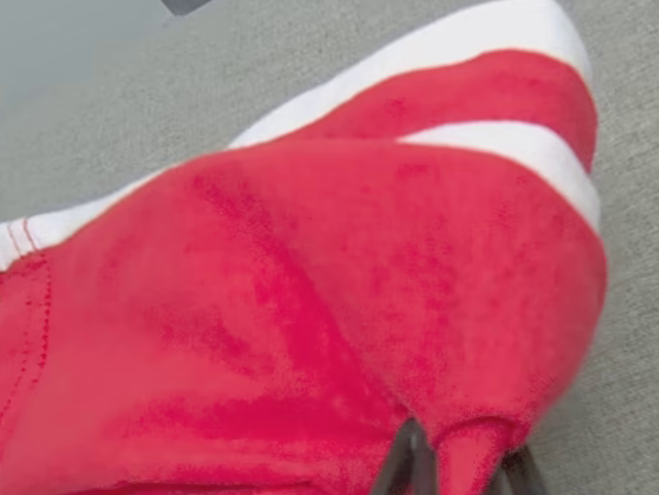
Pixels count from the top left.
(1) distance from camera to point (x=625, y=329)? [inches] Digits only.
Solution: 6.0
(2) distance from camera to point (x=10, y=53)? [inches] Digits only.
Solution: 26.7
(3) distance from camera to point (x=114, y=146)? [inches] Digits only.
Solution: 12.8
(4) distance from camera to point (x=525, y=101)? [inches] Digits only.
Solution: 4.5
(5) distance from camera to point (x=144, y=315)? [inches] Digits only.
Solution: 5.0
